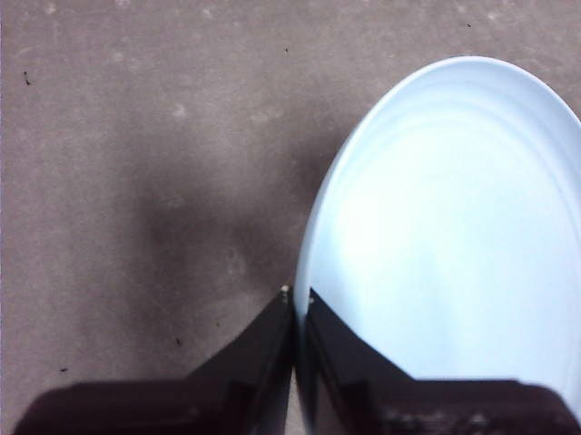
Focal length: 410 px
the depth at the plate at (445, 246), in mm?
188 mm.
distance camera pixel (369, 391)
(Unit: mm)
56 mm.
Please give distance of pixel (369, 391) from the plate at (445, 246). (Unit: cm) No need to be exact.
14 cm.
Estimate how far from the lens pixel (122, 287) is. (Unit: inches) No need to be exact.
12 in.
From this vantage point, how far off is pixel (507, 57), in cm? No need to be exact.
48 cm.
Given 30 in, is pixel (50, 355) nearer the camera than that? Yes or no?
Yes.
